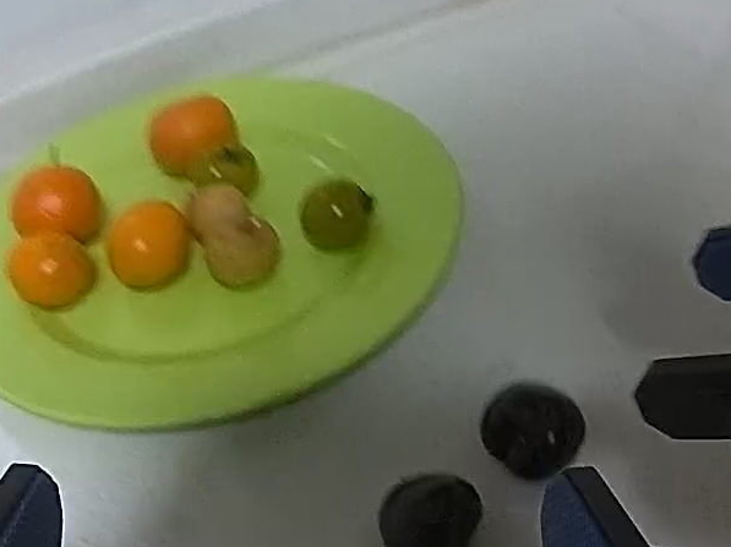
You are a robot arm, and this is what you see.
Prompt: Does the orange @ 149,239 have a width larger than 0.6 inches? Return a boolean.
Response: True

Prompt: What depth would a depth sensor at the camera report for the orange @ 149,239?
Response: About 11.0 inches

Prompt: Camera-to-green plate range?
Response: About 10.4 inches

